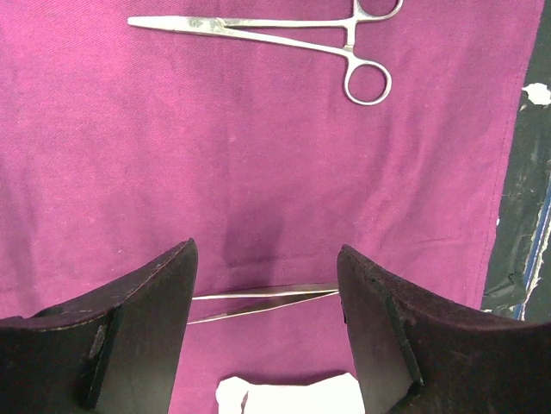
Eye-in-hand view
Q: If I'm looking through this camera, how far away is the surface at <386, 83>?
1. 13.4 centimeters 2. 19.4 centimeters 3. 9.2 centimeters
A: 2
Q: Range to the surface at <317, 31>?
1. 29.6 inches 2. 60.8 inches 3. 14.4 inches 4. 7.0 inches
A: 4
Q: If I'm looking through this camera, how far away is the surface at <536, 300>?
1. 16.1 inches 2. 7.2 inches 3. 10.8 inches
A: 3
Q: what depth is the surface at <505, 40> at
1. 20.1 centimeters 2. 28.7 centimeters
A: 1
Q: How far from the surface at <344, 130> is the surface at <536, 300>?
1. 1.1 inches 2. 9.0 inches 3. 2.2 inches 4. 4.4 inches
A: 2
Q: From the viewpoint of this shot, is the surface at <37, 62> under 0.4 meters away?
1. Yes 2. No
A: 1
